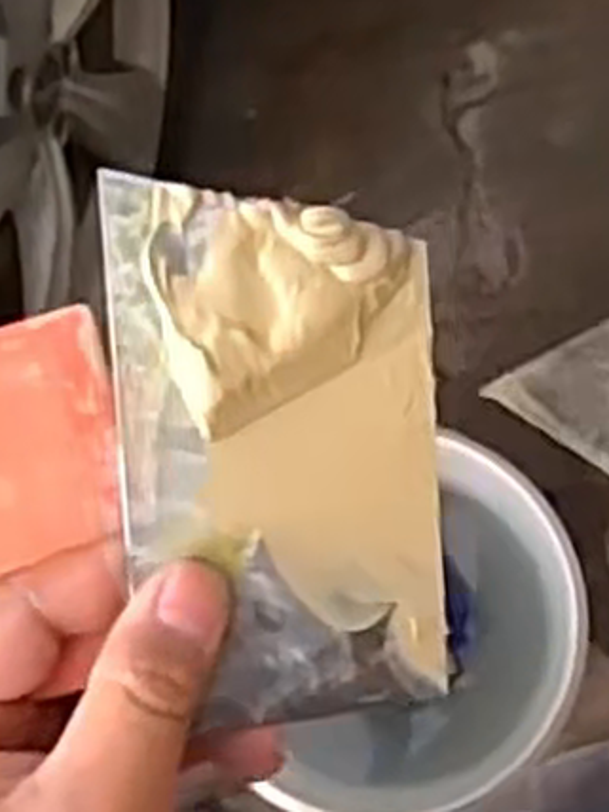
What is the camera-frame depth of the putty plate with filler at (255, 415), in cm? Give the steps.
Edge pixels: (258, 198), (300, 719)
Real size across the line of sight ≈ 12.3 cm
Size in pixels = √((300 - 258)² + (719 - 198)²) = 523 px
Focal length ≈ 1500 px
Distance from the camera = focal length × real size / size in pixels = 1500 × 12.3 / 523 = 35.3 cm
